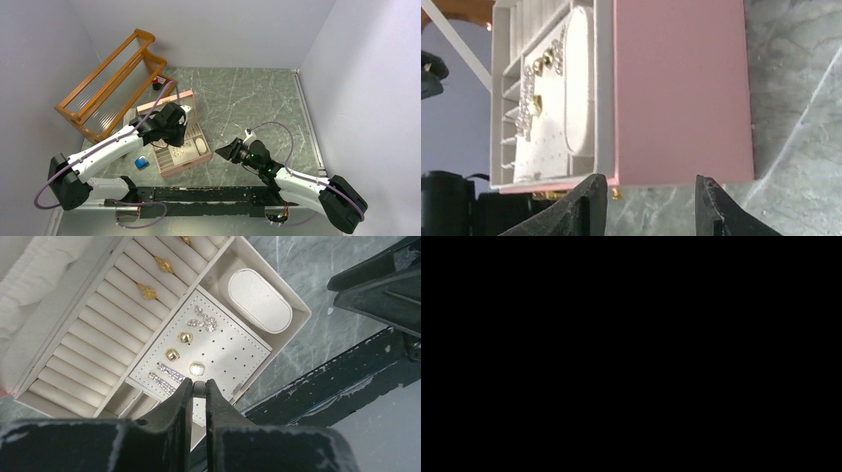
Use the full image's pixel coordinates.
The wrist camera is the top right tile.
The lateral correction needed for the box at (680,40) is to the right.
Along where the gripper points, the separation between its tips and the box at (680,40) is 8.0 cm.
